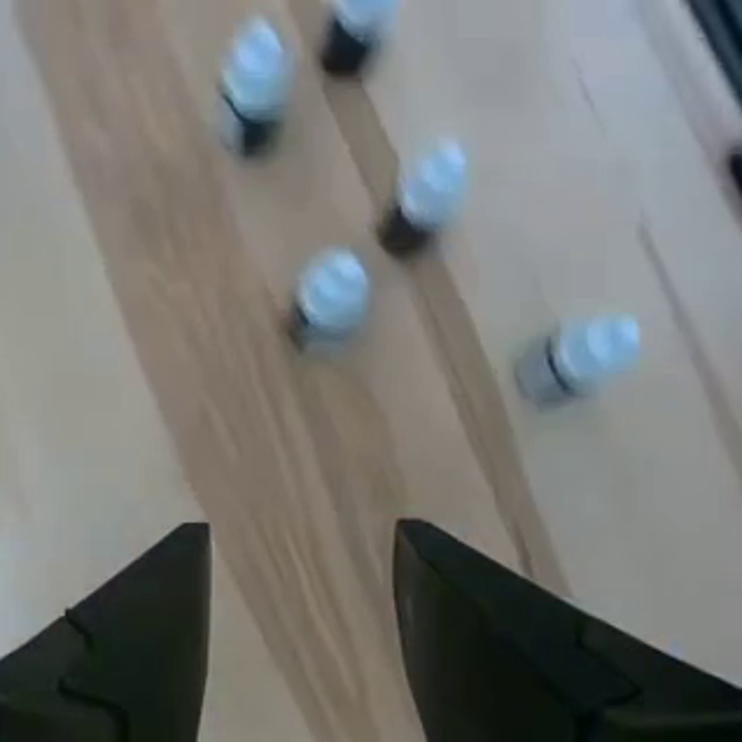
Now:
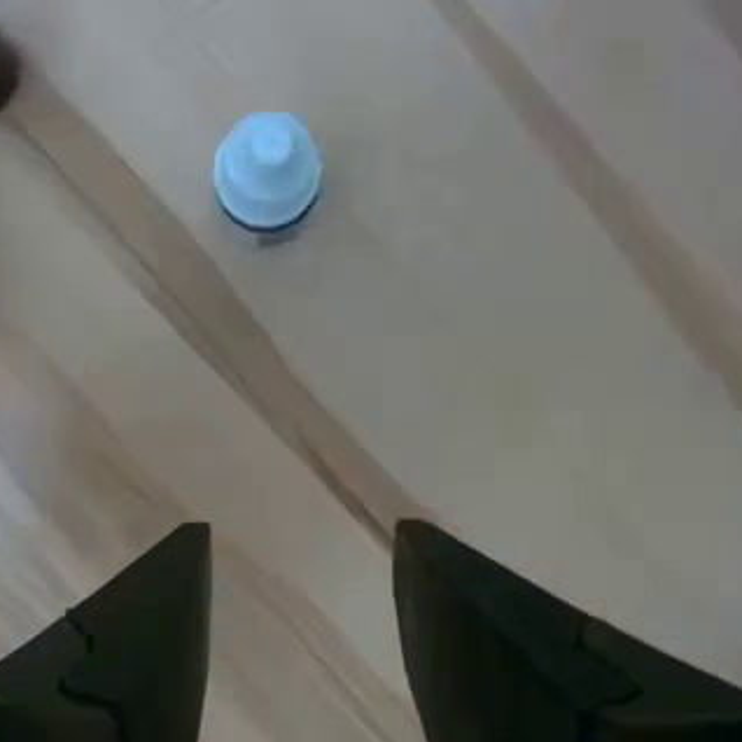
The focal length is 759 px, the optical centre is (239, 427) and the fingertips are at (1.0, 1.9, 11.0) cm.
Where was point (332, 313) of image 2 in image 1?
[564, 462]
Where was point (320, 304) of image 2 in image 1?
[559, 454]
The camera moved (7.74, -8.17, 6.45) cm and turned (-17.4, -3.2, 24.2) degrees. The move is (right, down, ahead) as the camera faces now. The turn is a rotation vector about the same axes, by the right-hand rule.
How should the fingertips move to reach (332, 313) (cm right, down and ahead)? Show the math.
In image 1: (564, 462)
Lens distortion: small
Corrected for the turn = (564, 462) rotated by (17.4, 3.2, -24.2) degrees = (570, 70)
Parallax in y = 70 - 313 = -243 px
Pixels from centre = 70 - 427 = -357 px
Depth = (focal length × move down - pixels from centre × move ahead) / parallax = (759 × (-8.17) - (-357) × 6.45) / (-243) = (-6201.03 - (-2302.65)) / (-243) = -3898.38 / (-243) = 16.0 cm
Right of the camera = (x - centre x) × depth / focal length = (332 - 239) × 16.0 / 759 = 2.0 cm
Down from the camera = (y - centre y) × depth / focal length = (313 - 427) × 16.0 / 759 = -2.4 cm
Offset = (right, down, depth) - fingertips = (2.0, -2.4, 16.0) - (1.0, 1.9, 11.0) = (1.0, -4.3, 5.0) cm
Would closing now pinch that exact spot? no
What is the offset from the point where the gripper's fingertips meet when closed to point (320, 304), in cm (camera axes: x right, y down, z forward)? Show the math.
In image 1: (559, 454)
Lens distortion: small
Corrected for the turn = (559, 454) rotated by (17.4, 3.2, -24.2) degrees = (562, 64)
Parallax in x = 562 - 320 = 242 px
Pixels from centre = 562 - 239 = 323 px
Depth = (focal length × move right - pixels from centre × move ahead) / parallax = (759 × 7.74 - 323 × 6.45) / 242 = (5874.66 - 2083.35) / 242 = 3791.31 / 242 = 15.7 cm
Right of the camera = (x - centre x) × depth / focal length = (320 - 239) × 15.7 / 759 = 1.7 cm
Down from the camera = (y - centre y) × depth / focal length = (304 - 427) × 15.7 / 759 = -2.5 cm
Offset = (right, down, depth) - fingertips = (1.7, -2.5, 15.7) - (1.0, 1.9, 11.0) = (0.7, -4.4, 4.7) cm
Would closing now pinch that exact spot? no
